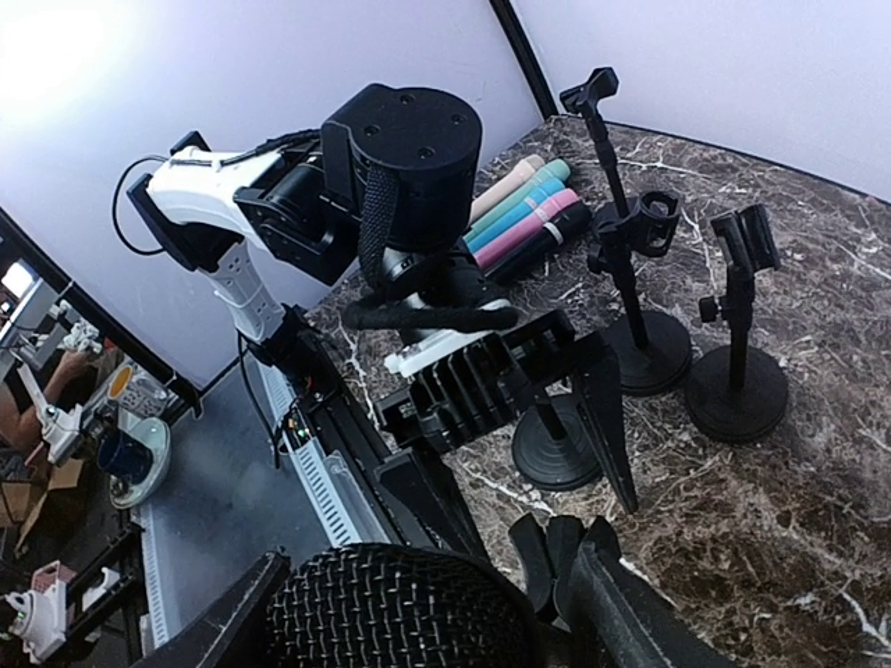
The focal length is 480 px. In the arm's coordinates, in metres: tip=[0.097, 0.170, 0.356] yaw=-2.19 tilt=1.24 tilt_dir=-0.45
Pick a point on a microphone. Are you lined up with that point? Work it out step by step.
Microphone: at (366, 604)
Where the gripper would land if lowered vertically: (434, 577)
Gap right in the image: about -0.002 m
Gap up in the image: about -0.010 m
Image right, in the arm's axes = (cos(yaw), sin(yaw)) = (cos(-2.19), sin(-2.19)) = (-0.580, -0.814)
Image up, in the arm's axes = (-sin(yaw), cos(yaw)) = (0.814, -0.580)
Move = gap right * image right + gap up * image up = -0.002 * (-0.580, -0.814) + (-0.010) * (0.814, -0.580) = (-0.007, 0.007) m
Goal = tip + move = (0.097, 0.170) + (-0.007, 0.007) = (0.090, 0.177) m
Length of the move = sqrt((-0.007)^2 + 0.007^2) = 0.010 m
Lined up (within 0.02 m)? 0.010 < 0.02, so yes
